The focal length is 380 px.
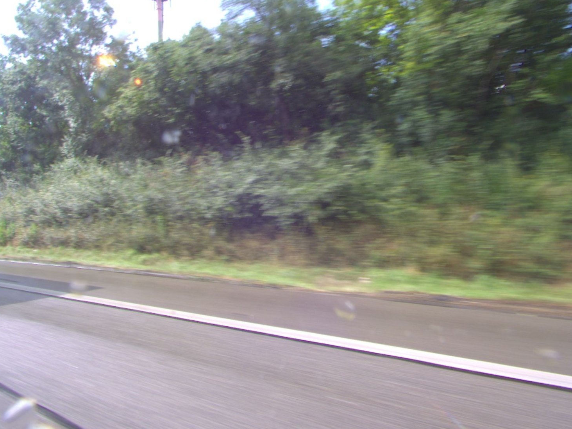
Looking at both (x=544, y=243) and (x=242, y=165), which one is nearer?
(x=544, y=243)

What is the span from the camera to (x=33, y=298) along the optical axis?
725 cm

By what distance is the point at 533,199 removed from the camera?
394 inches

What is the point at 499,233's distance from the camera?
9.95 m

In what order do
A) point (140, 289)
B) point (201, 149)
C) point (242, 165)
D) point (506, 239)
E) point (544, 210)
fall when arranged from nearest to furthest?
point (140, 289) < point (506, 239) < point (544, 210) < point (242, 165) < point (201, 149)

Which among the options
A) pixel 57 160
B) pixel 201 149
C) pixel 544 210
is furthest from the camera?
pixel 57 160

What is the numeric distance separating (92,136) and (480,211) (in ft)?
84.5

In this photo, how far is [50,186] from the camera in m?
21.3

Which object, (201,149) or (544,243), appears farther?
(201,149)

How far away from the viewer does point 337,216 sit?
12.3m

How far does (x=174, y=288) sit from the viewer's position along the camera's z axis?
8.62 m

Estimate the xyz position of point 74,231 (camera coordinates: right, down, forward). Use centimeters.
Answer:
(-1001, 75, 1762)

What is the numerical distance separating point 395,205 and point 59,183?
21.9 metres

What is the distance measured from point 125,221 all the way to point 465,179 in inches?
495

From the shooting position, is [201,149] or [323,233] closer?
[323,233]

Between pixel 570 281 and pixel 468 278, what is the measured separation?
196cm

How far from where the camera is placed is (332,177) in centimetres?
1164

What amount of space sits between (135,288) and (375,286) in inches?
214

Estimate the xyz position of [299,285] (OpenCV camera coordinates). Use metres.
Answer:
(0.34, 1.82, 10.22)

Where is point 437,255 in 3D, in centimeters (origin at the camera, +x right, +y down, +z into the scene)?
(378, 100, 989)

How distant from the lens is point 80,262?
13.9 meters

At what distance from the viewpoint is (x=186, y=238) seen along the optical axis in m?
14.3

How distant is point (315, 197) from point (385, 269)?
291 cm
